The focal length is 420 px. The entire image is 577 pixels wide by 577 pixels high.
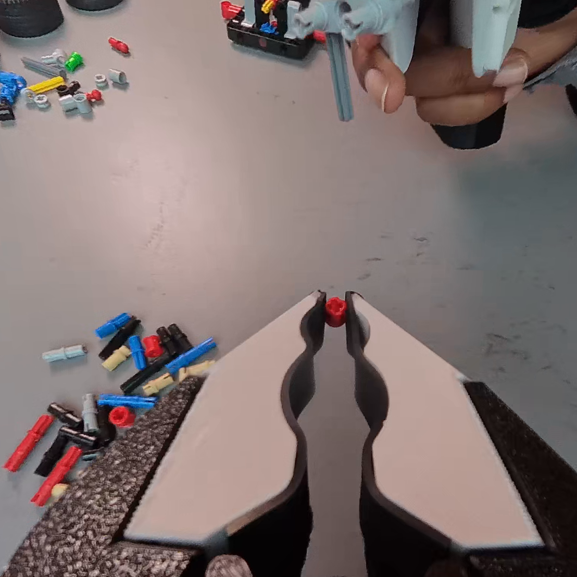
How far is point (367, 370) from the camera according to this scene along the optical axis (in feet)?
0.330

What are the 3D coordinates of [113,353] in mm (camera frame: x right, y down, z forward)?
(-76, 31, 195)

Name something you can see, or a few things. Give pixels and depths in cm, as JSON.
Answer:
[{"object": "green-pinned grey assembly", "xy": [347, 15], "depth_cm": 10.6}, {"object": "grey table", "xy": [216, 210], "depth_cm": 24.7}]

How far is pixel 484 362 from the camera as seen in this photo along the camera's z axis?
188 millimetres

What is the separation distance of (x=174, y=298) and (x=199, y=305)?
0.044ft

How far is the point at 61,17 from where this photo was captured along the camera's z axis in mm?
342

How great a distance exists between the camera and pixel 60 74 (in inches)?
12.06

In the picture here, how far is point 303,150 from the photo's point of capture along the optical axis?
27.1 cm

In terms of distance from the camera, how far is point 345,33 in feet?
0.359

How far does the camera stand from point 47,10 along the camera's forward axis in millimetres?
332

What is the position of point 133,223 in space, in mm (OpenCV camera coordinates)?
(-80, -31, 243)

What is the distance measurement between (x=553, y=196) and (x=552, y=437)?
150 mm

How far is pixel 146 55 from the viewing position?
1.065 feet

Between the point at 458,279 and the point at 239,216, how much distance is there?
124mm
